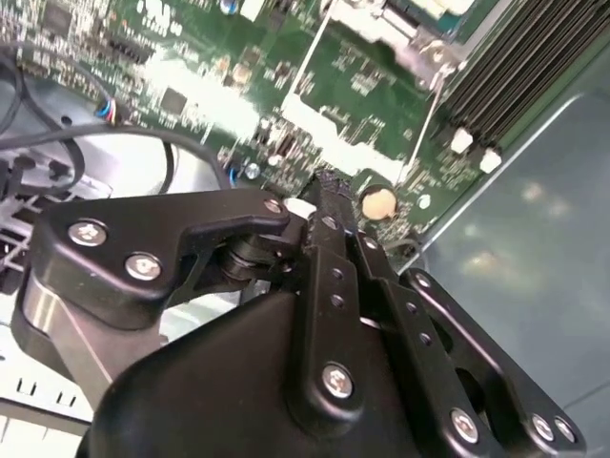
> distance from camera to point column 428, row 19, in cm?
16.4 cm.
> Which of the two, point column 315, row 289 or point column 242, row 94, is further from the camera?
Farther: point column 242, row 94
> How far does the camera sit from point column 36, row 93, in cm?
Somewhere near 19.7 cm.
> Point column 168, row 155 or point column 278, row 219, farther from camera?
Point column 168, row 155 is more distant.
> What's the camera's distance to point column 430, row 205, in cm?
I'd estimate 22.3 cm.
> Can you estimate how far point column 36, row 93 is from point column 242, row 94, in cm?
11.1 cm or so.
> Point column 428, row 19 to point column 315, row 289, how far, in cm?
My estimate is 14.2 cm.
> Using depth, how far is point column 278, row 219 from point column 168, row 155, in cm?
It's about 12.5 cm.
